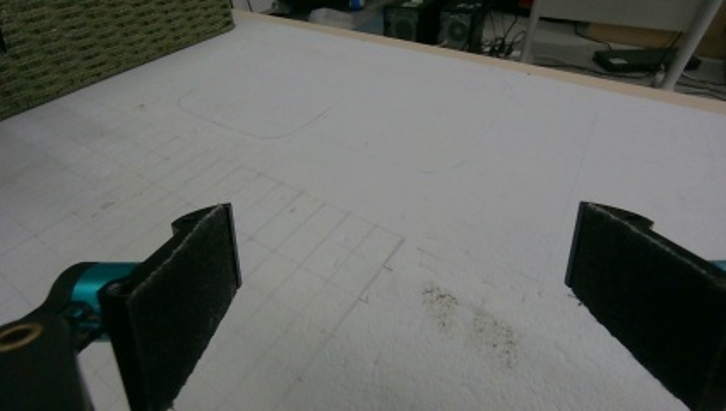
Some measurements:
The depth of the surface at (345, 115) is 32.3 centimetres.
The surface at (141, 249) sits 21.7 centimetres from the camera.
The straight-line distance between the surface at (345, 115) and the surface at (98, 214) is 19.6 centimetres.
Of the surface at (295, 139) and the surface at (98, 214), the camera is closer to the surface at (98, 214).
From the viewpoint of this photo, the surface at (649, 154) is 26.7 centimetres away.
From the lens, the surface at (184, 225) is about 8.1 centimetres away.
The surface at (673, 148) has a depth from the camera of 27.2 centimetres.
